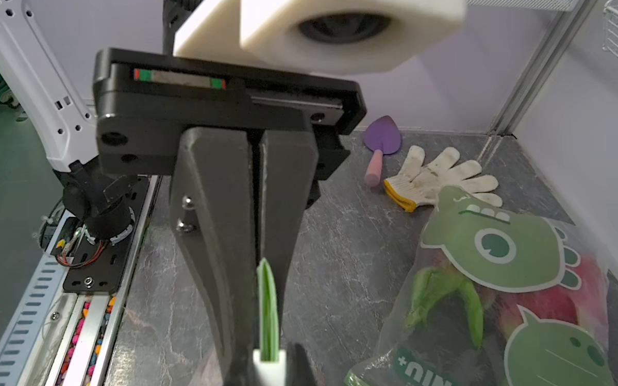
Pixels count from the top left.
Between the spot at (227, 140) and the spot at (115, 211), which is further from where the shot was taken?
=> I think the spot at (115, 211).
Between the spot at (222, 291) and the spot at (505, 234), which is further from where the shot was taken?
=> I think the spot at (505, 234).
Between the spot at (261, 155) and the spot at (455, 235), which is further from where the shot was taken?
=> I think the spot at (455, 235).
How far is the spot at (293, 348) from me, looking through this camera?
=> Close to 0.094 metres.
